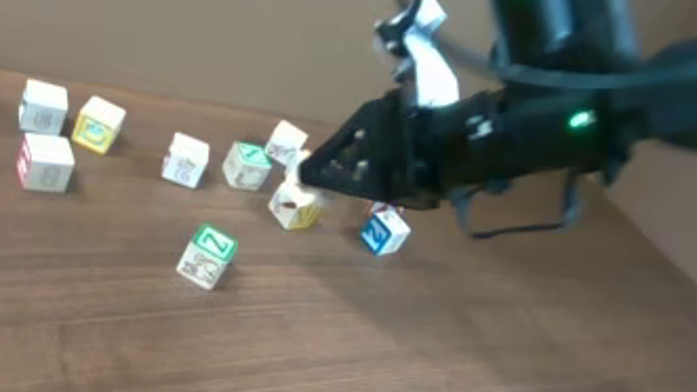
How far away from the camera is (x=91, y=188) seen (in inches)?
20.01

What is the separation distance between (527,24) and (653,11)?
0.671m

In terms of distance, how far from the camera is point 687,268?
106.6 centimetres

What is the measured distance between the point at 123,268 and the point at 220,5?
0.293 meters

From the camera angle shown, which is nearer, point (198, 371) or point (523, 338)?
point (198, 371)

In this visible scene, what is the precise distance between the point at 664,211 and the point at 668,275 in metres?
0.129

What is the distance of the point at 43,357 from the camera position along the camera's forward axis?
37.3 cm

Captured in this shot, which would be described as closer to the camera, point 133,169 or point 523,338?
point 133,169

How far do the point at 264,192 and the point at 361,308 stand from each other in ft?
0.474

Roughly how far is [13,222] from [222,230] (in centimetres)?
16.2

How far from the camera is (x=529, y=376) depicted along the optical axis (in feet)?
2.025

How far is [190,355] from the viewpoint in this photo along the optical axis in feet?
1.412

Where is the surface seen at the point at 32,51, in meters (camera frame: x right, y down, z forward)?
(-0.273, -0.124, 0.581)

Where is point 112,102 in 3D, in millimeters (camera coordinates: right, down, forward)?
(-215, -85, 616)

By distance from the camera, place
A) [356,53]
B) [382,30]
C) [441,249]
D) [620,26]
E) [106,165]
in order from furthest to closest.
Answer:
[356,53] > [441,249] > [106,165] > [382,30] > [620,26]

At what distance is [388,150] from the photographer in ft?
1.464

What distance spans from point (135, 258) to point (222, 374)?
0.107 m

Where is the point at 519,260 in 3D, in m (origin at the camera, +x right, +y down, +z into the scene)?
(0.194, 0.075, 0.793)

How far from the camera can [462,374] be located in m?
0.567

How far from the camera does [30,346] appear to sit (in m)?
0.375

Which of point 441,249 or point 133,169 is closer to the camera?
point 133,169

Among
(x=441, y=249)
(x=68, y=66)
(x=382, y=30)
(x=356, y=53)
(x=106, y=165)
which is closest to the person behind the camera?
(x=382, y=30)

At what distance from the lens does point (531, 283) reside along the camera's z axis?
2.510ft
